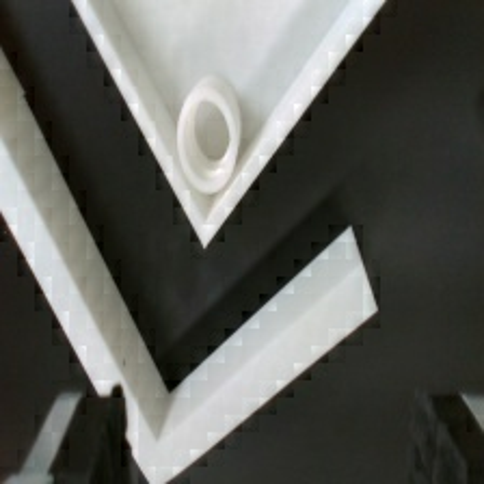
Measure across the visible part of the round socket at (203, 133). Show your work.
True span: about 3.4 cm
Opposite edges: (178, 133), (240, 133)
Span in the image = 240 - 178 = 62 px
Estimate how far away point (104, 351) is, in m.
0.218
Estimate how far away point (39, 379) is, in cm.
26.3
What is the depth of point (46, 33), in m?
0.203
